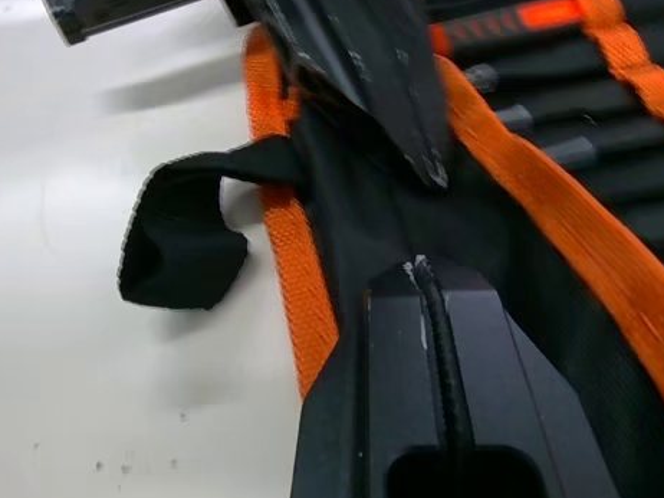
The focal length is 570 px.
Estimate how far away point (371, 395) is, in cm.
6.2
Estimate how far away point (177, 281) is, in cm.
10.4
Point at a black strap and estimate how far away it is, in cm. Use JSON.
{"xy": [184, 258], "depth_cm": 10.4}
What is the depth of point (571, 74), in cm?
13.7
